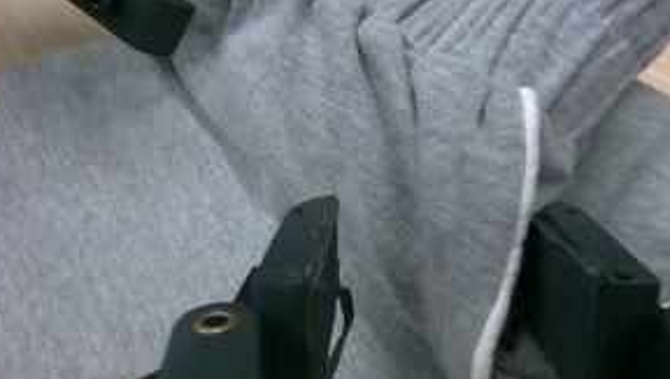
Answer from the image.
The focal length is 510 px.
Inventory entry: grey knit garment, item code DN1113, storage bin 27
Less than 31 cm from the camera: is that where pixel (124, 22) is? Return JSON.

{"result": true}

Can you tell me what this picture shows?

A close-up of a bunched grey knit garment with black gripper parts around it, and a bit of wood-coloured surface at the corners.

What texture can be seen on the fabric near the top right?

It has raised ribbed lines, like a knitted cuff or hem.

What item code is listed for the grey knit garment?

DN1113

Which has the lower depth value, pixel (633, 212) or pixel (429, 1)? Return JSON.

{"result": "pixel (633, 212)"}

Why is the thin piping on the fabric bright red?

The piping isn't red; it's white.

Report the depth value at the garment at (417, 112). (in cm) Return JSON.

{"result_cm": 10.0}

